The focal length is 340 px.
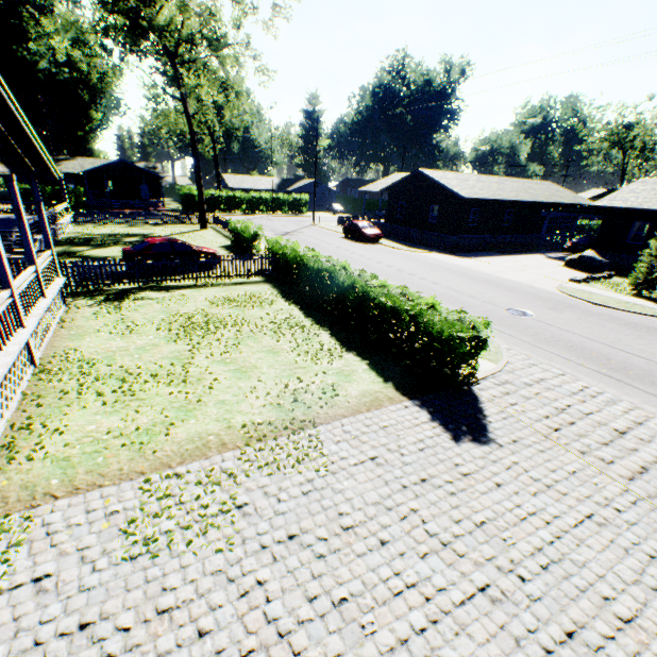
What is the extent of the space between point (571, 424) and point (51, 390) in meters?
11.9

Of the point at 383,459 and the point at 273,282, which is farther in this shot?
the point at 273,282

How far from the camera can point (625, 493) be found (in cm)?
600

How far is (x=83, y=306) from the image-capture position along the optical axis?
12.7 meters

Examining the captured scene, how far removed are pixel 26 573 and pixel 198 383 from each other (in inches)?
177

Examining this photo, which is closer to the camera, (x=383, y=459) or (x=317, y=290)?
(x=383, y=459)

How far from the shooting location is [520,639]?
3908 mm

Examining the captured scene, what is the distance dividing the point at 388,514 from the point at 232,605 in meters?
2.50

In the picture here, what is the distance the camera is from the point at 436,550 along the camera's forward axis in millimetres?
4829

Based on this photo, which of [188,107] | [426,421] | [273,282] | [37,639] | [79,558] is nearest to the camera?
[37,639]

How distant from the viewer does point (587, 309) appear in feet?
53.1

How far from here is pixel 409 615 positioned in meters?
4.06

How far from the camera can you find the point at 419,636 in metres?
3.87

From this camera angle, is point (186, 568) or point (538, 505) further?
point (538, 505)

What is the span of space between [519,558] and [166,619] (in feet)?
15.3

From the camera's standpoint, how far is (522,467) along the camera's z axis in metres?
6.44

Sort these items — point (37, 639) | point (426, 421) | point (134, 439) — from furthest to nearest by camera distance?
1. point (426, 421)
2. point (134, 439)
3. point (37, 639)

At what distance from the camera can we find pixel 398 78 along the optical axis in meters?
78.4

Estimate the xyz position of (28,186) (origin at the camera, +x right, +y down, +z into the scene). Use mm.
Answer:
(-36285, -17112, 40863)

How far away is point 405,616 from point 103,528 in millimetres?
4245

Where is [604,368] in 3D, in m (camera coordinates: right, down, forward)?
(8.44, 1.23, 10.50)

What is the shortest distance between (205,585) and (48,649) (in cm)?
159

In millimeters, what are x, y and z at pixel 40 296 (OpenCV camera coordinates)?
(-8508, -954, 9978)
